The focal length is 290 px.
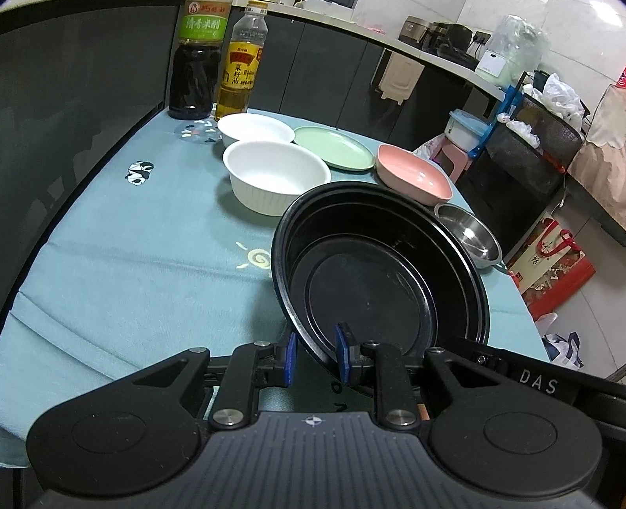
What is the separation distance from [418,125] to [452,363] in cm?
177.7

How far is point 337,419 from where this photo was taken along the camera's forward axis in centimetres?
6.0

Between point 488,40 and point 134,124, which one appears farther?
point 488,40

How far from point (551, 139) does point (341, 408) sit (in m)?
1.02

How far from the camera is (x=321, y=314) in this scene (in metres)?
0.19

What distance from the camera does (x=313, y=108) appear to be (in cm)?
148.3

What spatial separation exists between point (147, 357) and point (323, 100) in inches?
62.16

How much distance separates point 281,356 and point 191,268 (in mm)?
154

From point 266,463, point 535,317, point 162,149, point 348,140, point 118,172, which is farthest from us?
point 535,317

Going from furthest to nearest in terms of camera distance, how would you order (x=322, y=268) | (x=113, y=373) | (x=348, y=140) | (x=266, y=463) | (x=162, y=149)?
1. (x=348, y=140)
2. (x=162, y=149)
3. (x=322, y=268)
4. (x=113, y=373)
5. (x=266, y=463)

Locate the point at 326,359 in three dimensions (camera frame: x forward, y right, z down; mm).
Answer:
(127, 6, 47)

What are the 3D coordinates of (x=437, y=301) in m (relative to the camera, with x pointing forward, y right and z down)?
(0.217, 0.098, 0.037)

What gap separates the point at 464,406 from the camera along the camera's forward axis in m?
0.06

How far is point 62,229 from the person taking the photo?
0.20 meters

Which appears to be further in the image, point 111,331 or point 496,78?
point 496,78

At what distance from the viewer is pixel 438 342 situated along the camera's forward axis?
0.643 ft

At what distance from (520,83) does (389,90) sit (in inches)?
27.53

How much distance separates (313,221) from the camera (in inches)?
8.01

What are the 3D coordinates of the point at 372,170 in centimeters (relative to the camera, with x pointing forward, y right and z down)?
(45.2, 9.4, -13.4)

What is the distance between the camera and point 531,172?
768 mm

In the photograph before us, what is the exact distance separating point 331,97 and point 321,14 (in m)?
0.48

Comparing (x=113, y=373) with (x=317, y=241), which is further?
(x=317, y=241)

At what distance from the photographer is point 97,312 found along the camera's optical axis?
6.70 inches
